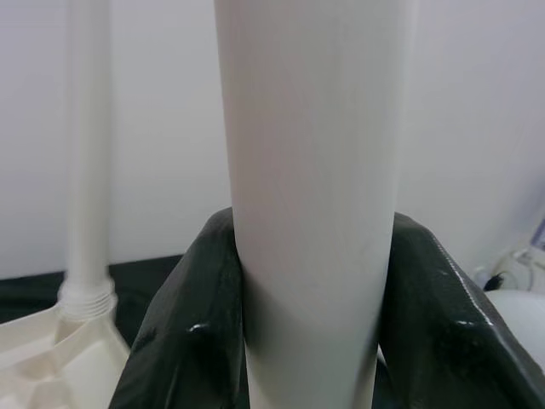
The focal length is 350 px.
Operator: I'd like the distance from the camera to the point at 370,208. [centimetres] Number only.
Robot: 6.1
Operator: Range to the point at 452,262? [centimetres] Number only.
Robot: 6.3
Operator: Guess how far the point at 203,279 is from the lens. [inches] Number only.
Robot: 2.4
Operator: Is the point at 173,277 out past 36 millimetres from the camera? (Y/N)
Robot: Y.
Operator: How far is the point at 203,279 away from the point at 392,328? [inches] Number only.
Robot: 1.5
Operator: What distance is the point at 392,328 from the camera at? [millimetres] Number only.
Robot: 67
